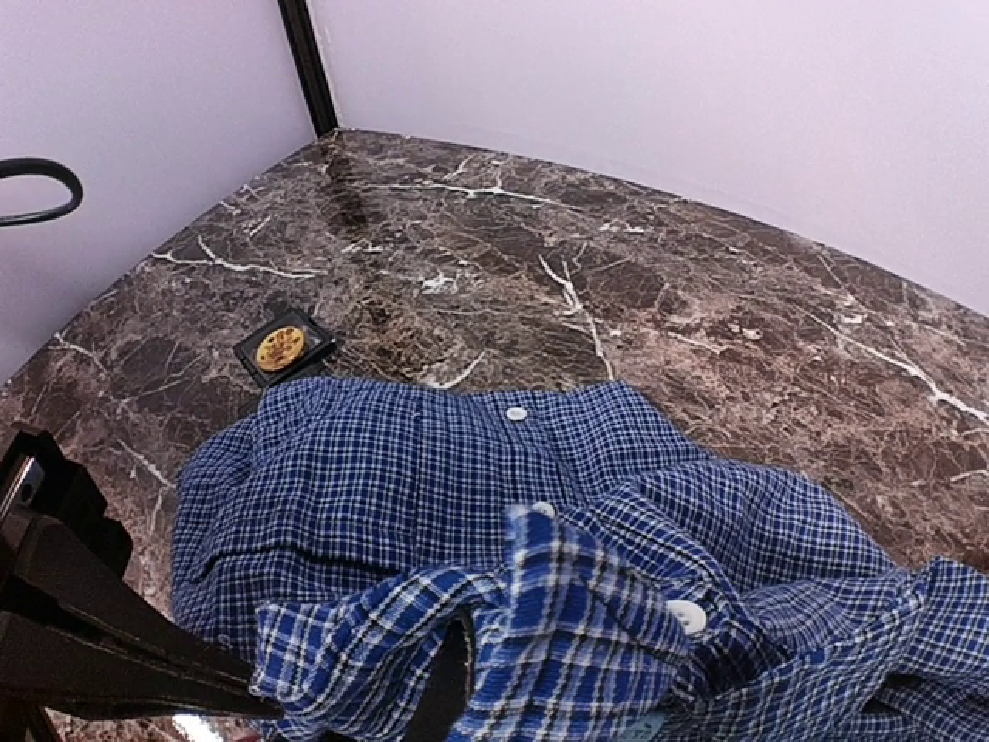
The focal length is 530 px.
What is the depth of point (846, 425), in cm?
30.8
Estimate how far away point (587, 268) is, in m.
0.444
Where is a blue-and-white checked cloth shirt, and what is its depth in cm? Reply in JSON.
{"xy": [362, 513], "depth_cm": 22.9}
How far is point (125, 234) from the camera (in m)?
0.550
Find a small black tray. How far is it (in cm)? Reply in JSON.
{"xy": [320, 343], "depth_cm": 40.8}
